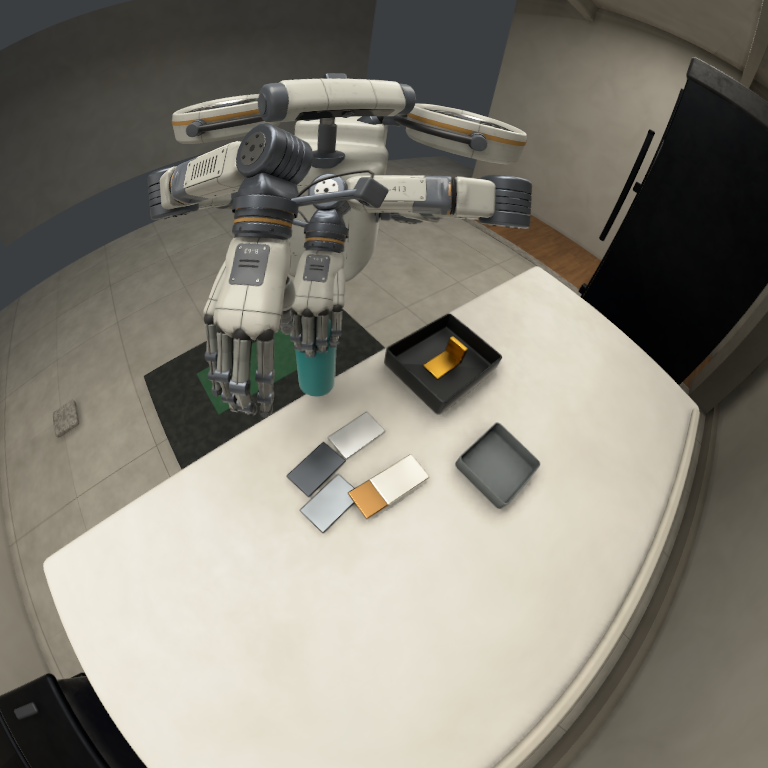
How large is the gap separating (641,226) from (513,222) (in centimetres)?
139.6

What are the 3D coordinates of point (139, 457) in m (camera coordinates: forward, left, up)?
(1.423, 1.284, -0.386)

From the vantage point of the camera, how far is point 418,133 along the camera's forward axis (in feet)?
1.94

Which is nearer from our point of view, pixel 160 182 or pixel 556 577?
pixel 160 182

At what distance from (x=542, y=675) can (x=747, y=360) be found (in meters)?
3.03

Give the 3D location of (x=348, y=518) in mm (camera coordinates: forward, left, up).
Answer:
(553, 62, -233)

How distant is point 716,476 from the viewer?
4.983ft

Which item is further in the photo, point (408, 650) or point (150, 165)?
point (150, 165)

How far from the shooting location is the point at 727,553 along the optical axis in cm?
94.9

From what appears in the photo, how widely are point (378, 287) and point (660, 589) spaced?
108.55 inches

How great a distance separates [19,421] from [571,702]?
119.23 inches

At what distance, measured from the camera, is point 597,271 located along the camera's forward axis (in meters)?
1.53

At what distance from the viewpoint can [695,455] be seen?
1843mm

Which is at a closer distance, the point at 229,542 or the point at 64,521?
the point at 229,542

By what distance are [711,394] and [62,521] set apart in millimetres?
4748

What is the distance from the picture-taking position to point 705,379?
6.589 ft

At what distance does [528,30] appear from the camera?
85.41 inches

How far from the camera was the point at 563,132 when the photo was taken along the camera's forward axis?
9.296 ft

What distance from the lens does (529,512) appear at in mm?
590

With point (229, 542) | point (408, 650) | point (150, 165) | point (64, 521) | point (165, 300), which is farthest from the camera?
point (150, 165)

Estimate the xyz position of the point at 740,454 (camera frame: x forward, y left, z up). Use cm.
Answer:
(136.2, -247.3, -48.9)

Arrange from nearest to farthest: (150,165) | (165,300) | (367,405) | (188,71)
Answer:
(367,405) < (165,300) < (188,71) < (150,165)

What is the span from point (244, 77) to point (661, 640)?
26.823 ft
